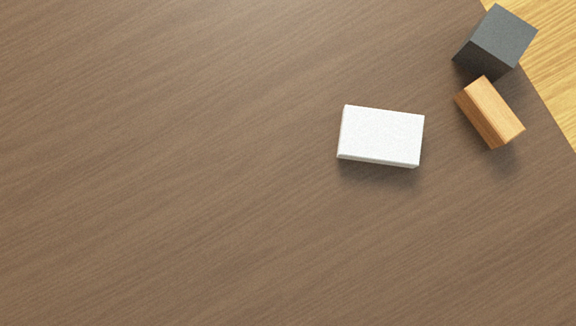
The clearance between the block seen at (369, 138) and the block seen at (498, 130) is 4 centimeters.
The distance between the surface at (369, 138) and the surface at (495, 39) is 14 centimeters.
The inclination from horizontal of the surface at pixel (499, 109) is 0°.
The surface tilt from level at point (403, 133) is 0°.
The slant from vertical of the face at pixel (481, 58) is 0°.
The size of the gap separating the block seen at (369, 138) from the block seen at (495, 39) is 7 centimeters.
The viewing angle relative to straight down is 7°.
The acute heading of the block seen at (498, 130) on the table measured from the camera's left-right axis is 55°.
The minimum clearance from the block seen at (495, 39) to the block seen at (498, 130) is 1 centimeter.
